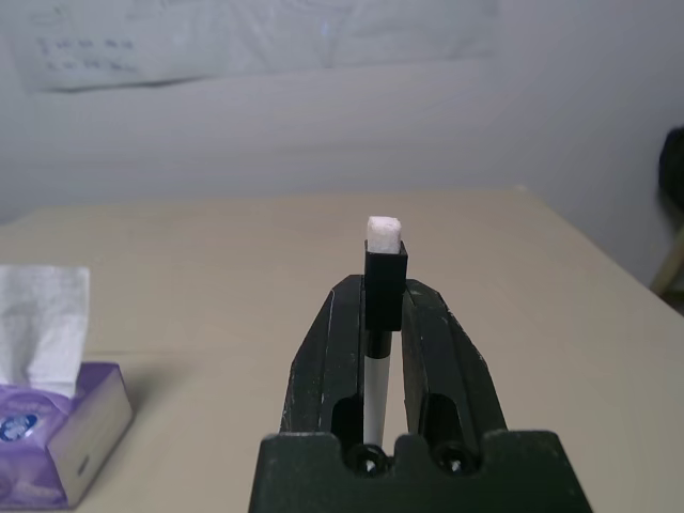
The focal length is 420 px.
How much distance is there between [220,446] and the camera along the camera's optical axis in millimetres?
355

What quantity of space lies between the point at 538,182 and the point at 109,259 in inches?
50.60

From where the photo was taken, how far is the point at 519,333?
1.544ft

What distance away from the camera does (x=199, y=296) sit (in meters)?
0.61

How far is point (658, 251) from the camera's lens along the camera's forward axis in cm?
147.9

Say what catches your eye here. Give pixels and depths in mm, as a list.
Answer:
- pen (382,281): 117 mm

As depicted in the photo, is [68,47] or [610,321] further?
[68,47]

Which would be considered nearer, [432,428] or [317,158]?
[432,428]

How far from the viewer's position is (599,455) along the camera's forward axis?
0.32 metres

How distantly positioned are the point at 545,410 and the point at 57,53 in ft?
5.31

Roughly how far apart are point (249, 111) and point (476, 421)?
54.97 inches

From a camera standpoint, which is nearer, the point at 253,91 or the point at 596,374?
the point at 596,374

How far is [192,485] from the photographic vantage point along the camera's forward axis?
32.2 centimetres

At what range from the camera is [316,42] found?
4.090ft

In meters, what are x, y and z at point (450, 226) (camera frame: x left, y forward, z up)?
(-0.216, 0.799, 0.058)

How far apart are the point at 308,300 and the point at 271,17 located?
1.02 m

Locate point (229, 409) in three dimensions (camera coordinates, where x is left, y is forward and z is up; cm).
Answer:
(10.1, 39.3, -14.4)

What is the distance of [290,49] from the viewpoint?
49.57 inches
